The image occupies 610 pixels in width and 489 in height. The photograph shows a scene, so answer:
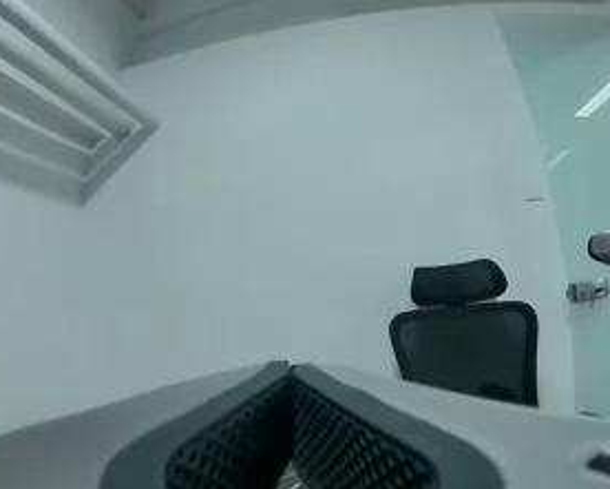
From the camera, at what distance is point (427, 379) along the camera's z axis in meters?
1.119

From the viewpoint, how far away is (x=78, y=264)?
1701 millimetres

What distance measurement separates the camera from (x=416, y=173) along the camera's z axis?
55.95 inches

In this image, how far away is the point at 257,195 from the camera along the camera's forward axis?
5.077 feet

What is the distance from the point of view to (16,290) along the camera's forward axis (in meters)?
1.316

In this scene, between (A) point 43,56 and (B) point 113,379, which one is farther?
(B) point 113,379

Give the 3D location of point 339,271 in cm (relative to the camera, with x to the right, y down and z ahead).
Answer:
(14.7, 11.5, 142.8)

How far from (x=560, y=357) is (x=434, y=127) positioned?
1.146 metres

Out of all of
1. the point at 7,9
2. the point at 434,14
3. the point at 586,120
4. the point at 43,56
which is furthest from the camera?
the point at 434,14

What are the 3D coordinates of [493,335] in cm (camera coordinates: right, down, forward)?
(67.9, 33.7, 111.5)

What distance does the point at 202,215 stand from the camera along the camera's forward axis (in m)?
1.589

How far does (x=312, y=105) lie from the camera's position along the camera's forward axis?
5.116ft

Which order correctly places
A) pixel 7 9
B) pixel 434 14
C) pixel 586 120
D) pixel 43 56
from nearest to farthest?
pixel 7 9 → pixel 43 56 → pixel 586 120 → pixel 434 14

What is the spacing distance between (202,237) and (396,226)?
908mm

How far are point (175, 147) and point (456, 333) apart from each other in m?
1.597

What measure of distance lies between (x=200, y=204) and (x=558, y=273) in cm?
166.9

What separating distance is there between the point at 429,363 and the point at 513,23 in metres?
1.763

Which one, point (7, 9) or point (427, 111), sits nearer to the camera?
point (7, 9)

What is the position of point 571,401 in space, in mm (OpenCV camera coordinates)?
(1111, 681, 1147)

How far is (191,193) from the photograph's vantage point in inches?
63.73

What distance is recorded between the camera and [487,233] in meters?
1.329

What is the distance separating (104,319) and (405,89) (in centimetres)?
195.4
